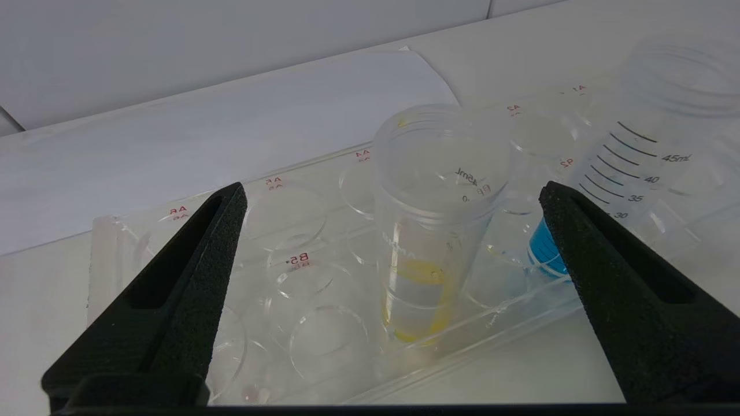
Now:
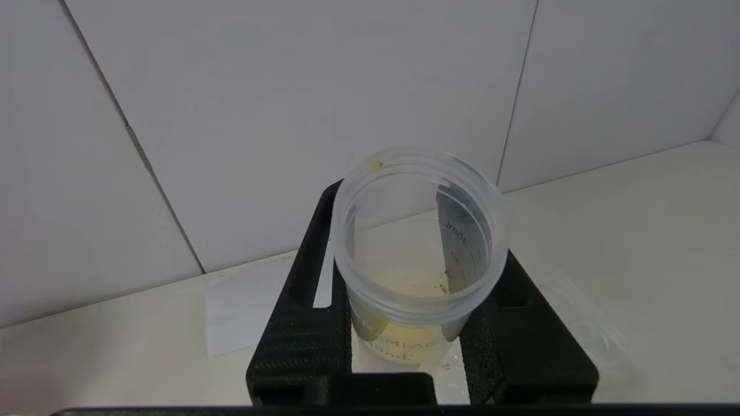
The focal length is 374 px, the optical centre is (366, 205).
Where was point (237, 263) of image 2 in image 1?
[76, 112]
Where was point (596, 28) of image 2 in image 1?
out of view
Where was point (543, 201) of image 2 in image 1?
[556, 22]
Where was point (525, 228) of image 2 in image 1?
[532, 55]
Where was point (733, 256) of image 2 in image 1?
out of view
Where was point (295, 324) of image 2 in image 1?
on the gripper
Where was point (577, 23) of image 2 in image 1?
out of view
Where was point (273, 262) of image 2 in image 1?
[135, 108]
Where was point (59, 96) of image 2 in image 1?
out of view
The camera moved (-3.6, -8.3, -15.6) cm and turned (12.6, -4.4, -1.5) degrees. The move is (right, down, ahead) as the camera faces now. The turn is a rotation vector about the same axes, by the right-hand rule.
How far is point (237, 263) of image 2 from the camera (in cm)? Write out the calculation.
Same point in image 1: (76, 112)
Lens distortion: small
Corrected for the turn = (76, 112) rotated by (-12.6, 4.4, 1.5) degrees = (128, 192)
Shift in x = 128 - 237 = -109 px
Pixels from centre = 128 - 366 = -238 px
Depth = (focal length * move right - pixels from centre * move ahead) / shift = (374 * (-3.6) - (-238) * (-15.6)) / (-109) = (-1346.4 - 3712.8) / (-109) = -5059.2 / (-109) = 46.4 cm
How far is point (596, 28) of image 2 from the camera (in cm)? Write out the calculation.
Same point in image 1: out of view, so can't triangulate
Depth ~ 41.4 cm
